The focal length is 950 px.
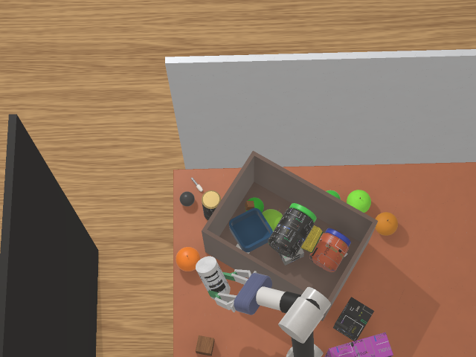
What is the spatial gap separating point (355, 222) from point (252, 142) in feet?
2.669

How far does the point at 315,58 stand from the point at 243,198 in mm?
449

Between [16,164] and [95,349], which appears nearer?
[16,164]

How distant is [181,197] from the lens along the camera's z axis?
8.795 ft

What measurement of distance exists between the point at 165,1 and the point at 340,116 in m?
1.246

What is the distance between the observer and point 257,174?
2.650m

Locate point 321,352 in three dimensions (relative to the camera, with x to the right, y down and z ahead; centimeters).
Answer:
(21.8, 45.2, 246.5)

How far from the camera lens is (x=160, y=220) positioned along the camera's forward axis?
367.7 centimetres

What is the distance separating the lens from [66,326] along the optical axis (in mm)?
2951

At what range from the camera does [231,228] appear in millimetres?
2590

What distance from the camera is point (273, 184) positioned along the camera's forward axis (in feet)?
8.705

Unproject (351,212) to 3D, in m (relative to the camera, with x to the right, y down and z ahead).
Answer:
(0.298, 0.089, 2.486)

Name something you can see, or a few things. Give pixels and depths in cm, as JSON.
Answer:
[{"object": "jar", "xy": [330, 250], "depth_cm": 257.2}]

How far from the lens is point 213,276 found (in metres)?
2.384

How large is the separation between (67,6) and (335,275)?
6.395ft

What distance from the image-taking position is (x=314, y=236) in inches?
99.06

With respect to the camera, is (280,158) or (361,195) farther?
(280,158)

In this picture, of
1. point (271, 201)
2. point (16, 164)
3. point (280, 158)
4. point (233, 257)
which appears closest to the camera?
point (16, 164)
